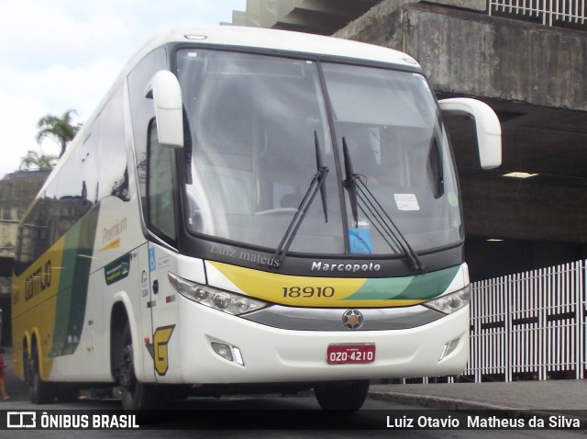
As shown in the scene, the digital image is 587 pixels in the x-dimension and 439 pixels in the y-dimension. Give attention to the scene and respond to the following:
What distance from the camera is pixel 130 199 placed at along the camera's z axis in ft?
29.3

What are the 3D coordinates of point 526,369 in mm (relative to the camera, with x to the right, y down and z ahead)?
(3745, 2406, 15594)

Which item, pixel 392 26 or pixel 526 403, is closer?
pixel 526 403

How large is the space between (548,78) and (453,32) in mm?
1766

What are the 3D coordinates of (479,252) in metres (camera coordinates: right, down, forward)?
(5.36, 0.94, 28.06)

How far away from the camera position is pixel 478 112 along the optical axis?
861 cm

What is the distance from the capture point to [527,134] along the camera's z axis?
17.8m

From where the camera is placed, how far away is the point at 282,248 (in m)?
7.37

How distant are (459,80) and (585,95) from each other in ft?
7.70

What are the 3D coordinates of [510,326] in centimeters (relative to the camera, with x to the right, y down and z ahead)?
(365, 180, 1634)

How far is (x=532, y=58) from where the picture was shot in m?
14.4

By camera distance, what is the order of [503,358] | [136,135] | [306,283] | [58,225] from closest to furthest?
[306,283] < [136,135] < [58,225] < [503,358]

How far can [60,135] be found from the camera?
49.2m

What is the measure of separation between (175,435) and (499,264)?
21520mm

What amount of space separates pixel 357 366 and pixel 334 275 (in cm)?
72

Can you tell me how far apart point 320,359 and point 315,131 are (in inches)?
75.3

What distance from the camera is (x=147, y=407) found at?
8.52 m

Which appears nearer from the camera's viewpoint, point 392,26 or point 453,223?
point 453,223

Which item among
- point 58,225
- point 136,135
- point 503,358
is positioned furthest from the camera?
point 503,358

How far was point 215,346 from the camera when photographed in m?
7.19

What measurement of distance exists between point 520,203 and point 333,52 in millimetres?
15971

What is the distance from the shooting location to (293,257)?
24.2 ft
